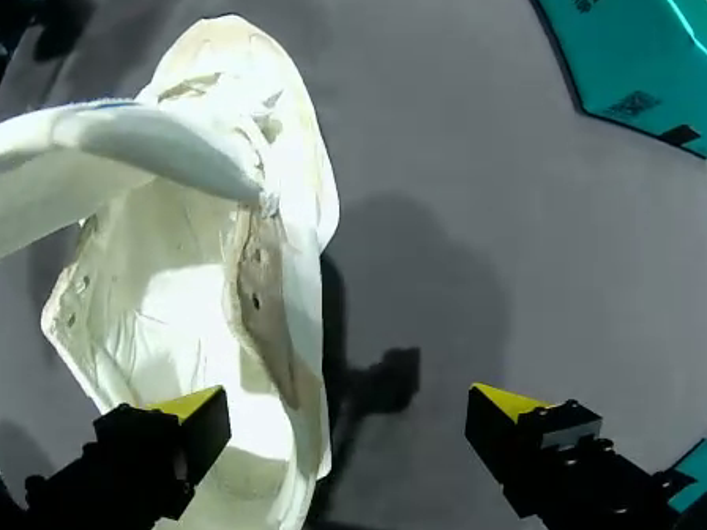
The vector from the surface at 561,319 to the surface at 355,33 has a length of 0.258 m.
The vector from the surface at 366,245 to the surface at 373,2 has a length of 0.206 m.
The vector from the surface at 564,327 to the surface at 598,276 has a length of 0.054 m.
Measured from the camera, the surface at 598,276 is 0.210 m away.
